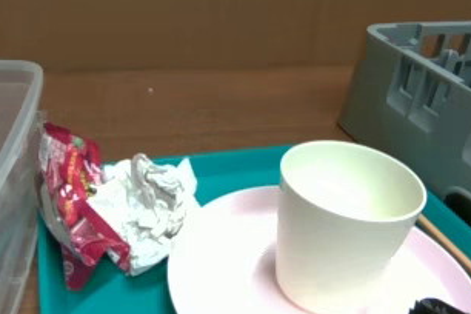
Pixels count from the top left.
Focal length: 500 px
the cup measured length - 10.1 cm
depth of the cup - 30.5 cm
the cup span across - 6.6 cm
